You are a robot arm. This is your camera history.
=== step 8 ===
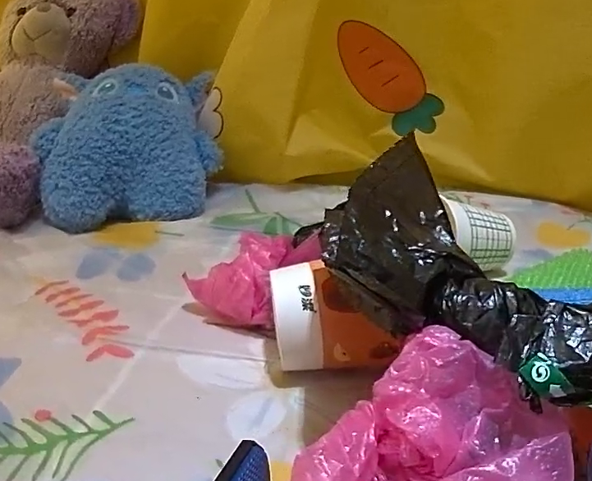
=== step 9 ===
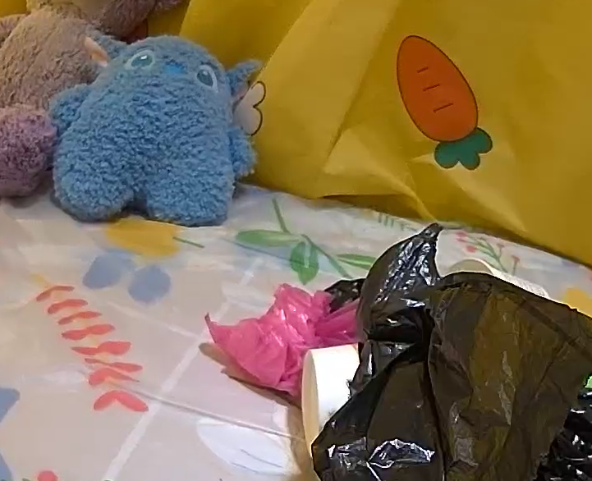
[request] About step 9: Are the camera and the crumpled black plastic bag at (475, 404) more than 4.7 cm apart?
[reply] yes
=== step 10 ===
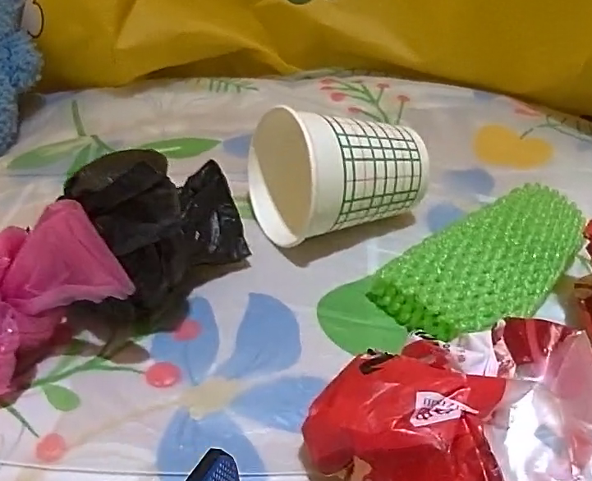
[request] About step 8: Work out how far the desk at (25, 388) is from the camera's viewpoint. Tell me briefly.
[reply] Roughly 24 cm from the viewpoint.
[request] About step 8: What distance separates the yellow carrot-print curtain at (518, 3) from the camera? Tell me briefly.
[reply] Depth: 48 cm.
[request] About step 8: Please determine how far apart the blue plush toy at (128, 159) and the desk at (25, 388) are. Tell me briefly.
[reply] Just about 27 cm.
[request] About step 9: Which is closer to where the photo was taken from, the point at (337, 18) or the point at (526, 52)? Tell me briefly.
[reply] The nearer one is the point at (337, 18).
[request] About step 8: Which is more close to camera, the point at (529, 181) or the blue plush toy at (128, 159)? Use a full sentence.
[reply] The blue plush toy at (128, 159) is closer to the camera.
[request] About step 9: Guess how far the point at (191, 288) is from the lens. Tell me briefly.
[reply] Estimated at 35 cm.
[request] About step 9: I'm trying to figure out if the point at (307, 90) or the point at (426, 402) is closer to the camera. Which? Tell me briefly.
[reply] The point at (426, 402) is closer to the camera.
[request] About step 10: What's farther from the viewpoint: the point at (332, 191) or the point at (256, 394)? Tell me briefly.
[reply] It's the point at (332, 191).
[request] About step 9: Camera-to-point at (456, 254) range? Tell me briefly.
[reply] 49 cm or so.
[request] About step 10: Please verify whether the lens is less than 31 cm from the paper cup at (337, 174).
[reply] yes
